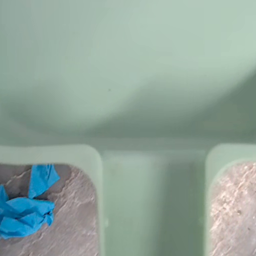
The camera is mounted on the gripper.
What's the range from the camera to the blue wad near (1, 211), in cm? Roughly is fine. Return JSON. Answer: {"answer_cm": 19}
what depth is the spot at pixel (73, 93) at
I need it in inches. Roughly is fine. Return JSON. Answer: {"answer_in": 5}
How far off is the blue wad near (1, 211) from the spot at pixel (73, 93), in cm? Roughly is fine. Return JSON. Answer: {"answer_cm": 10}
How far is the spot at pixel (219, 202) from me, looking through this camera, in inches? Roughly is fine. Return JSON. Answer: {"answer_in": 8}
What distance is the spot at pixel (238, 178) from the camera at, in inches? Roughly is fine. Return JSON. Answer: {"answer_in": 8}
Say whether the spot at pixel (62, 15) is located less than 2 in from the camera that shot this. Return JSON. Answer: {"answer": false}
